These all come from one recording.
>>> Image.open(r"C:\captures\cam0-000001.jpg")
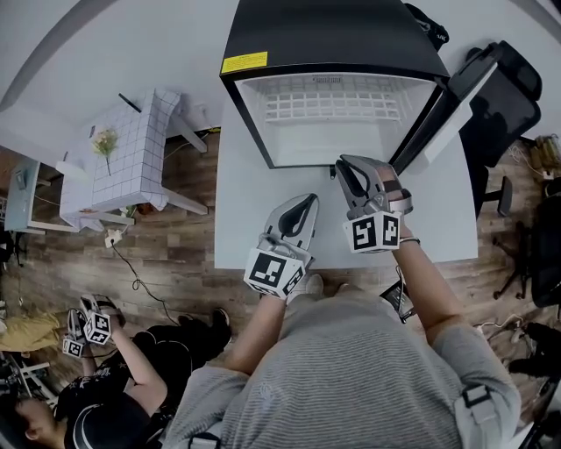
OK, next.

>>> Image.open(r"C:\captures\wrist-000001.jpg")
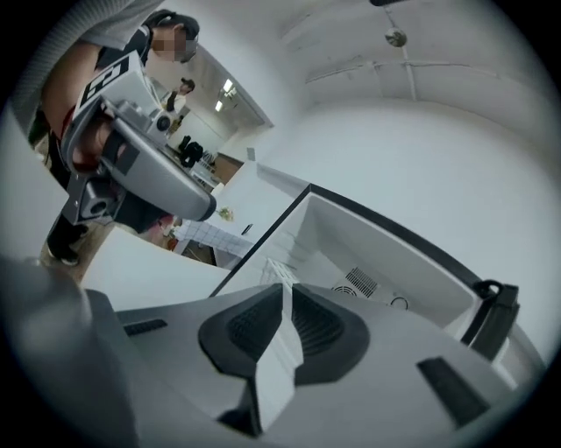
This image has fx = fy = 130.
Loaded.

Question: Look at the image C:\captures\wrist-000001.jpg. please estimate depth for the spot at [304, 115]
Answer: 216.3 cm.

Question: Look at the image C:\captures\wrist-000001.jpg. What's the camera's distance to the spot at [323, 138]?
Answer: 139.1 cm.

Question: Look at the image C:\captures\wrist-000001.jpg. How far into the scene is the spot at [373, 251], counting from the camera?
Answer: 26.0 cm.

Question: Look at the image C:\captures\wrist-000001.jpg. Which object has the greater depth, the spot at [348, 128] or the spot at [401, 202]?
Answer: The spot at [348, 128].

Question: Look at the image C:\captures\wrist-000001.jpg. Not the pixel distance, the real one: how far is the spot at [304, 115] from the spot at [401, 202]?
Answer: 249.3 cm.

